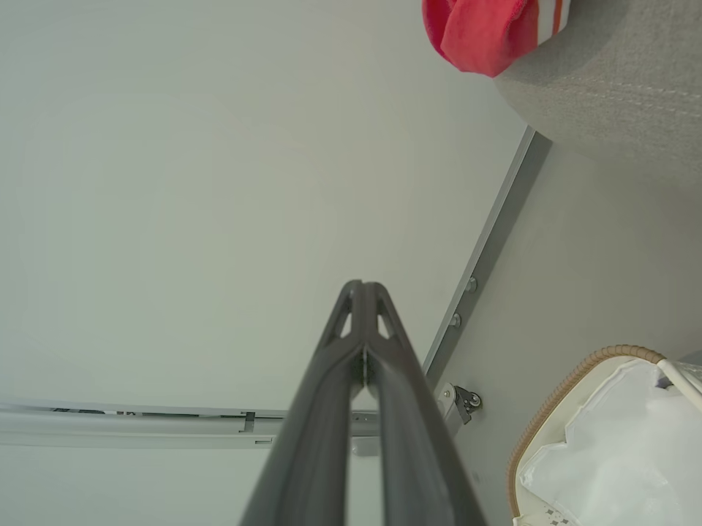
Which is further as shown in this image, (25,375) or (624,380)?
(25,375)

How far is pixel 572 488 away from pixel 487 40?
0.513m

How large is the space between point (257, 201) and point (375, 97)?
0.266m

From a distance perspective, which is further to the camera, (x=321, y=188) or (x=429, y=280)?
(x=429, y=280)

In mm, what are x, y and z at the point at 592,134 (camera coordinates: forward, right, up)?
(237, 163, 86)

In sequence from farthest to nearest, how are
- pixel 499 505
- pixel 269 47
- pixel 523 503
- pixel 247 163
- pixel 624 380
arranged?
pixel 499 505 > pixel 247 163 > pixel 269 47 > pixel 523 503 > pixel 624 380

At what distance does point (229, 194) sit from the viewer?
2.028 feet

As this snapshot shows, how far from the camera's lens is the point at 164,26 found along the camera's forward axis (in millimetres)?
487

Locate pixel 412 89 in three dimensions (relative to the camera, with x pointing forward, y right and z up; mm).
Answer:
(575, 100, 280)

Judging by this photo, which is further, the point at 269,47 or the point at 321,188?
the point at 321,188

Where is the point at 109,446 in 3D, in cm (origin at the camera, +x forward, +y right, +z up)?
(70.3, -48.4, -36.9)

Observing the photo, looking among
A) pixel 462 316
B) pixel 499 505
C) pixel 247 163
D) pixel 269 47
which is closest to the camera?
pixel 269 47

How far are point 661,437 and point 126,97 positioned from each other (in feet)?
2.665

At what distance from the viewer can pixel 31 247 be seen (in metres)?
0.601

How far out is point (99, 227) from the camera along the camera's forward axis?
1.984 ft

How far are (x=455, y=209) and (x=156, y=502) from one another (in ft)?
2.545

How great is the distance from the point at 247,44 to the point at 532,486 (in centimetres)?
72.1

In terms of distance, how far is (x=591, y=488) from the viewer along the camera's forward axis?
0.428m

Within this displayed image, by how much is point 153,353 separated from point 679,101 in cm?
87.0

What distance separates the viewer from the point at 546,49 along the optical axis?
0.774 ft

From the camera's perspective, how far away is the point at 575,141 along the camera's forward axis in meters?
0.272

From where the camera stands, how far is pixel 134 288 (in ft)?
2.210

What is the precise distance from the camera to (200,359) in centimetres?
78.5
